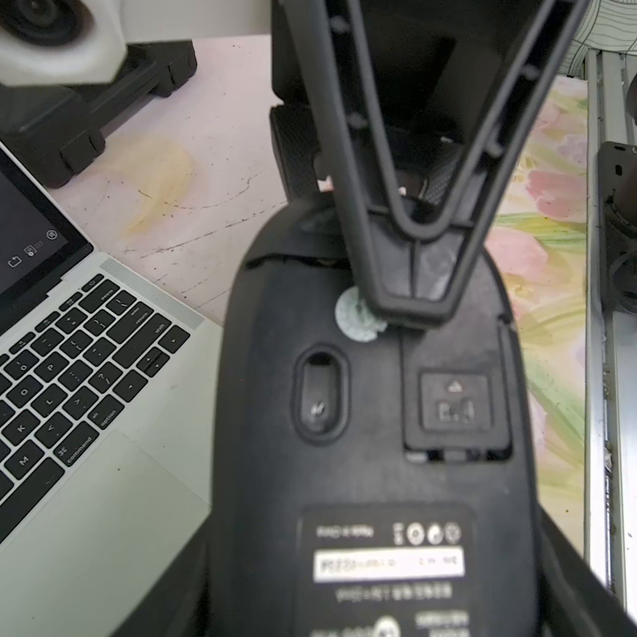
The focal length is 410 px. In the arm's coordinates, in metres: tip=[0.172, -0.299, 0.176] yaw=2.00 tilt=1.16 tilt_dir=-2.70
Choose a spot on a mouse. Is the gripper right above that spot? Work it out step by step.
Mouse: at (364, 425)
Spot straight below the gripper: (373, 505)
Error right in the image ~ -0.001 m
Error up in the image ~ 0.004 m
Image right, in the arm's axes = (cos(yaw), sin(yaw)) = (cos(2.00), sin(2.00)) = (-0.416, 0.909)
Image up, in the arm's axes = (-sin(yaw), cos(yaw)) = (-0.909, -0.416)
Move = error right * image right + error up * image up = -0.001 * (-0.416, 0.909) + 0.004 * (-0.909, -0.416) = (-0.003, -0.003) m
New position = tip + move = (0.172, -0.299) + (-0.003, -0.003) = (0.169, -0.302) m
Length of the move = sqrt((-0.003)**2 + (-0.003)**2) = 0.004 m
Lined up (within 0.02 m)? 0.004 < 0.02, so yes
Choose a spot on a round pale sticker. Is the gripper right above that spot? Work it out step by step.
Round pale sticker: at (356, 313)
Spot straight below the gripper: (373, 505)
Error right in the image ~ -0.002 m
Error up in the image ~ 0.020 m
Image right, in the arm's axes = (cos(yaw), sin(yaw)) = (cos(2.00), sin(2.00)) = (-0.416, 0.909)
Image up, in the arm's axes = (-sin(yaw), cos(yaw)) = (-0.909, -0.416)
Move = error right * image right + error up * image up = -0.002 * (-0.416, 0.909) + 0.020 * (-0.909, -0.416) = (-0.017, -0.010) m
New position = tip + move = (0.172, -0.299) + (-0.017, -0.010) = (0.155, -0.309) m
Length of the move = sqrt((-0.017)**2 + (-0.010)**2) = 0.01972 m
Lined up (within 0.02 m)? 0.01972 < 0.02, so yes
